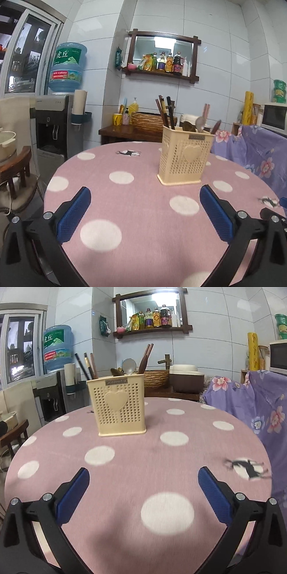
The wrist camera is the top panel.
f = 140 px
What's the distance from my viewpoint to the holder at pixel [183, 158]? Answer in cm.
I'd say 34.0 centimeters.
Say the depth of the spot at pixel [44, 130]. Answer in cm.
About 80.8 centimeters.
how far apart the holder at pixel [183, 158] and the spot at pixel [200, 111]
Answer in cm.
112.9 centimeters or so.
